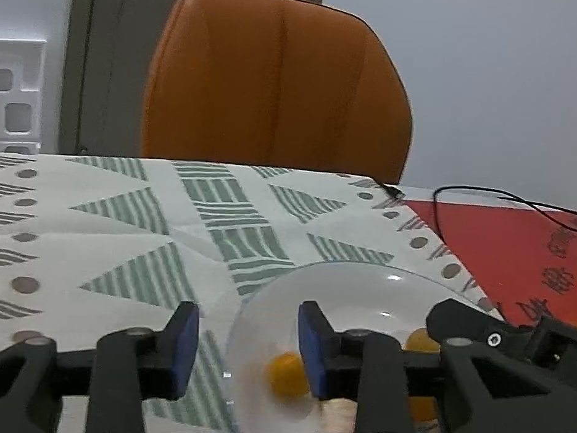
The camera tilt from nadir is 60°.
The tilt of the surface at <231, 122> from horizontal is 72°.
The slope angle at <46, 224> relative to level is 0°.
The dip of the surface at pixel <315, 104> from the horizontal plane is 76°.
